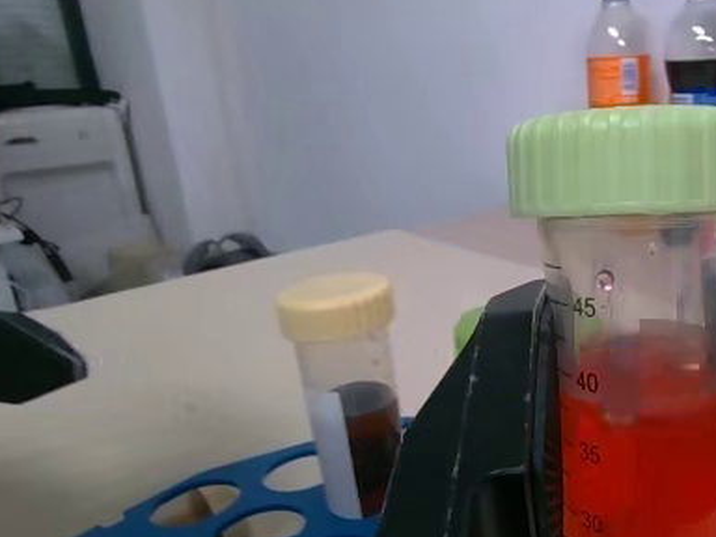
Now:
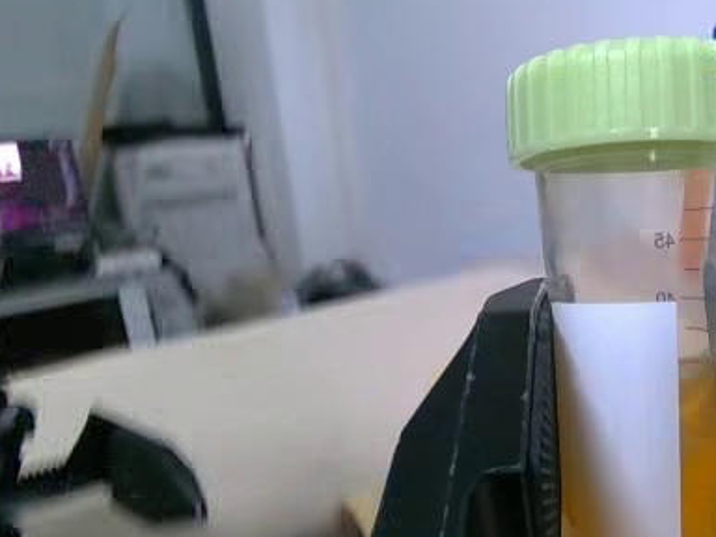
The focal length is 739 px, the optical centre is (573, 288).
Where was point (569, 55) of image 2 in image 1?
moved
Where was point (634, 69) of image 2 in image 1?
moved
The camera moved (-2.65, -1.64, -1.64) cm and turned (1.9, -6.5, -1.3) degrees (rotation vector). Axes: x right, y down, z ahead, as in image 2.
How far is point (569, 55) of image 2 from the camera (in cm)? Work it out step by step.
Same point in image 1: it moved, so can't triangulate
Depth by eye ≈ 8.1 cm
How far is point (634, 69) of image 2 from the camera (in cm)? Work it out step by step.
Same point in image 1: it moved, so can't triangulate
Depth by eye ≈ 7.9 cm
